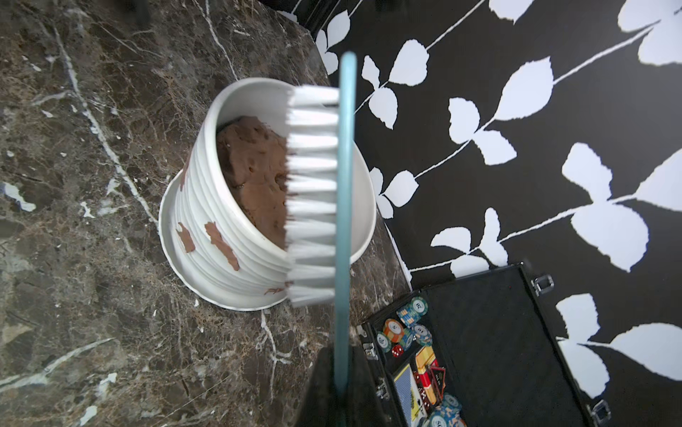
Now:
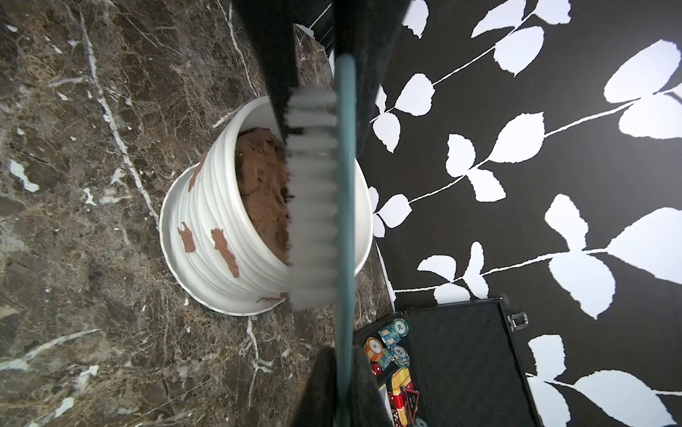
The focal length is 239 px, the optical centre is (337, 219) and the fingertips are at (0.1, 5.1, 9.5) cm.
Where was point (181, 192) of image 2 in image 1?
[176, 194]
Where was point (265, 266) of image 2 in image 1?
[265, 255]
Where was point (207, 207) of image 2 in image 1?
[197, 202]
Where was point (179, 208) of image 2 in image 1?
[175, 210]
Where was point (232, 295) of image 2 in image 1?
[240, 291]
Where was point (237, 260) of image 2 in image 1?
[235, 252]
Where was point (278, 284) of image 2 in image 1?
[282, 272]
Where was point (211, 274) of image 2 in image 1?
[215, 271]
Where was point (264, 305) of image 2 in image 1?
[274, 297]
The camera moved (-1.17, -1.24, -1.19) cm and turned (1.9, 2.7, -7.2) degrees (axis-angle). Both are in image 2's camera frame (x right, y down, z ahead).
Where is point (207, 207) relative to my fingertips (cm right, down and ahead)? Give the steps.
Same point in image 1: (197, 202)
Lens distortion: small
Corrected for the turn = (197, 202) rotated by (-1.9, -2.7, 7.2) degrees = (185, 191)
Shift in x = 185 - 207 = -22 px
Pixels from centre = 185 - 337 = -152 px
Depth = (focal length * move right - pixels from centre * move ahead) / shift = (239 * (-1.17) - (-152) * (-1.19)) / (-22) = (-279.63 - 180.88) / (-22) = -460.51 / (-22) = 20.9 cm
Right of the camera = (x - centre x) * depth / focal length = (207 - 337) * 20.9 / 239 = -11.4 cm
Down from the camera = (y - centre y) * depth / focal length = (207 - 219) * 20.9 / 239 = -1.0 cm
Offset = (right, down, depth) - fingertips = (-11.4, -1.0, 20.9) - (0.1, 5.1, 9.5) = (-11.5, -6.1, 11.4) cm
Between the fingers? no
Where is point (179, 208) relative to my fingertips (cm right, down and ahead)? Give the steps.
Same point in image 1: (175, 210)
Lens distortion: small
Corrected for the turn = (175, 210) rotated by (-1.9, -2.7, 7.2) degrees = (160, 196)
Shift in x = 160 - 179 = -19 px
Pixels from centre = 160 - 337 = -177 px
Depth = (focal length * move right - pixels from centre * move ahead) / shift = (239 * (-1.17) - (-177) * (-1.19)) / (-19) = (-279.63 - 210.63) / (-19) = -490.26 / (-19) = 25.8 cm
Right of the camera = (x - centre x) * depth / focal length = (179 - 337) * 25.8 / 239 = -17.1 cm
Down from the camera = (y - centre y) * depth / focal length = (208 - 219) * 25.8 / 239 = -1.2 cm
Offset = (right, down, depth) - fingertips = (-17.1, -1.2, 25.8) - (0.1, 5.1, 9.5) = (-17.2, -6.3, 16.3) cm
Between the fingers? no
